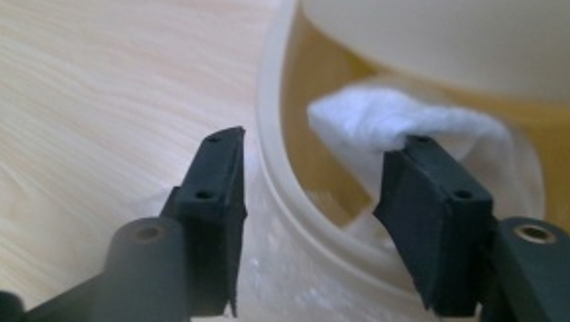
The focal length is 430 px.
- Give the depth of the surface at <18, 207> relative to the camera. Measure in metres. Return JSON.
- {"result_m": 0.326}
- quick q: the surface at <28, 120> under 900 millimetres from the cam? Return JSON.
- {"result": true}
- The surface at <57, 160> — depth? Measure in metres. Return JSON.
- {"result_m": 0.343}
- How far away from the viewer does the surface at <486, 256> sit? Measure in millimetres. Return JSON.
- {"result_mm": 72}
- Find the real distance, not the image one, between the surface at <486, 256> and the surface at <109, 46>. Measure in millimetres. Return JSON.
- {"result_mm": 412}
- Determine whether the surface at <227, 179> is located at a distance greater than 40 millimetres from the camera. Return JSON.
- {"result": true}
